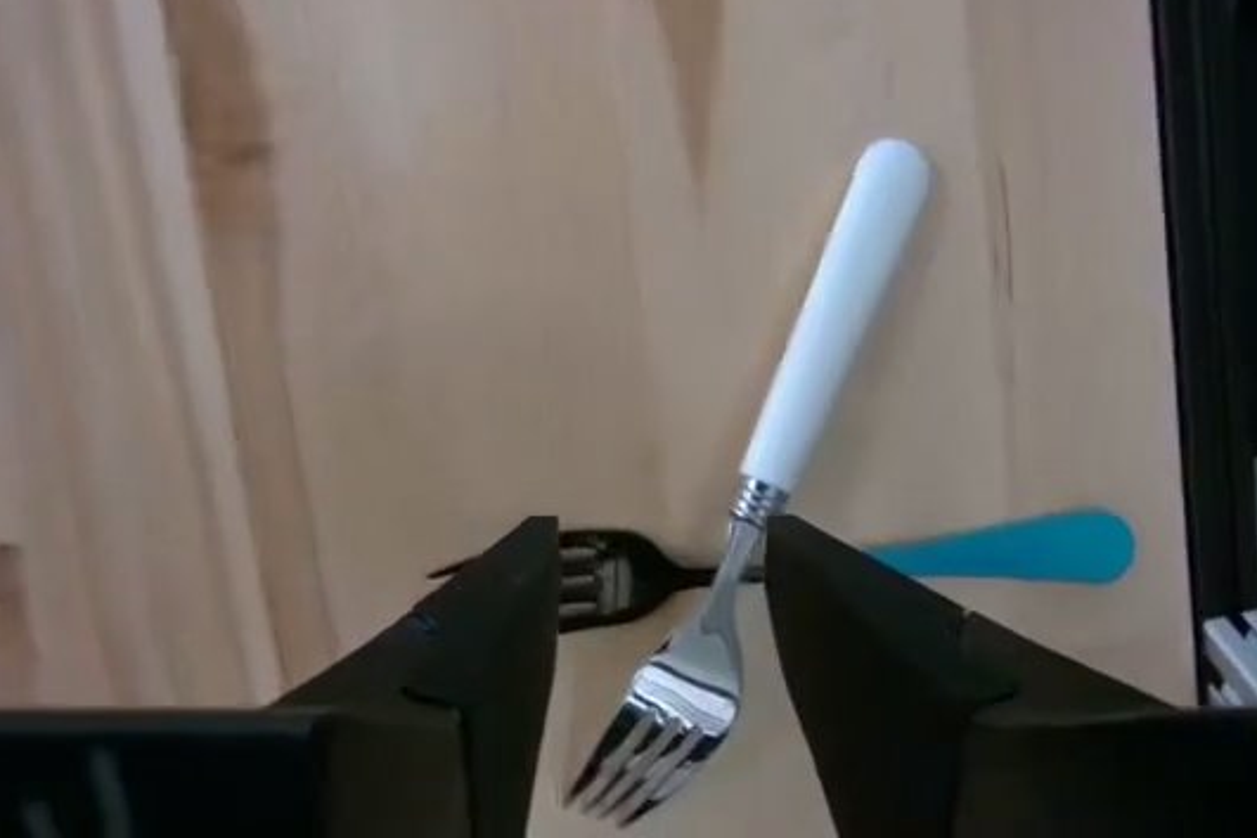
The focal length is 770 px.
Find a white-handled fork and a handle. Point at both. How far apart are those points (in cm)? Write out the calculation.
White-handled fork: at (673, 723), depth ≈ 17.3 cm
Handle: at (888, 188), depth ≈ 17.6 cm
Gap across the image ≈ 13.2 cm
Depth gap = 17.6 - 17.3 = 0.3 cm
Straight-line distance = √(gap across the image² + depth gap²) = √(13.2² + 0.3²) = 13.2 cm
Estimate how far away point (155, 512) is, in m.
0.156
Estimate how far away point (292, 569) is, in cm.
16.2
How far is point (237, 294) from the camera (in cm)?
15.6
